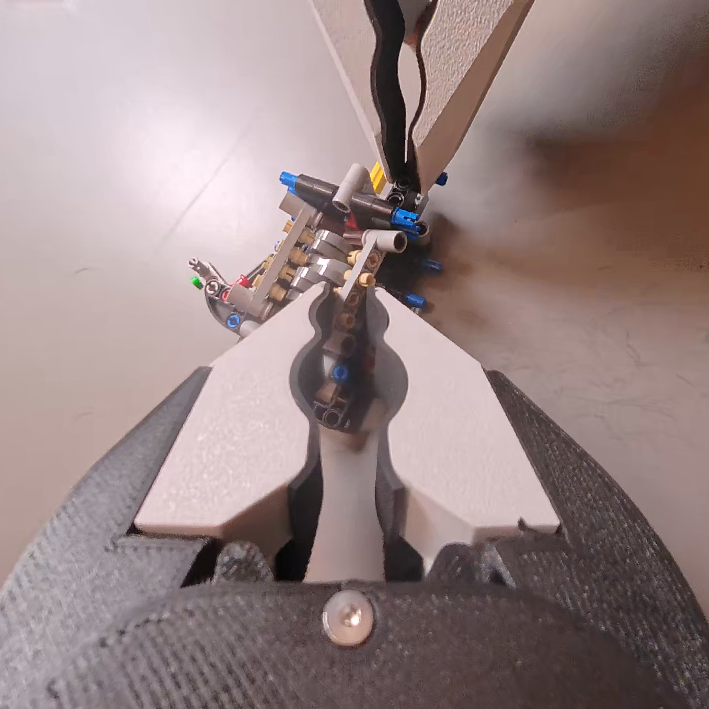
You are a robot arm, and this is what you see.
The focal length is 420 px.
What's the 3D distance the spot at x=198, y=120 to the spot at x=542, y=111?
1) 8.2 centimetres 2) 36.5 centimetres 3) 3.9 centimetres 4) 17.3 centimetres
4
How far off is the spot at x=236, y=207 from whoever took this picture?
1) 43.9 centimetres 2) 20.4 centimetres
2
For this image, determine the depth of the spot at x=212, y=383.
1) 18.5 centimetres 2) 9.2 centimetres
2
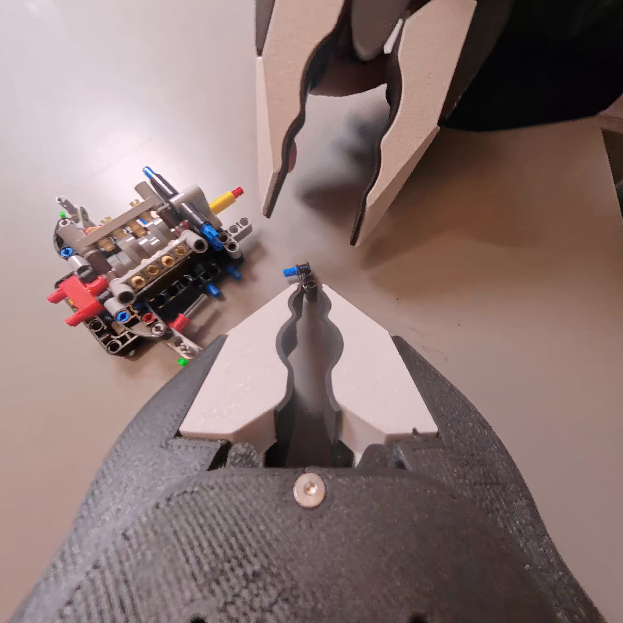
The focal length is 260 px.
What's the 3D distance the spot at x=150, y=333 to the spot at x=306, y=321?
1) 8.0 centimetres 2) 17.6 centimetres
1
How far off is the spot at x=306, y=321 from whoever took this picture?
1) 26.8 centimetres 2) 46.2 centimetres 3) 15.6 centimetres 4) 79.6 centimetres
3
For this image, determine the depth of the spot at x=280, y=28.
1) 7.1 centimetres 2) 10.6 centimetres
2
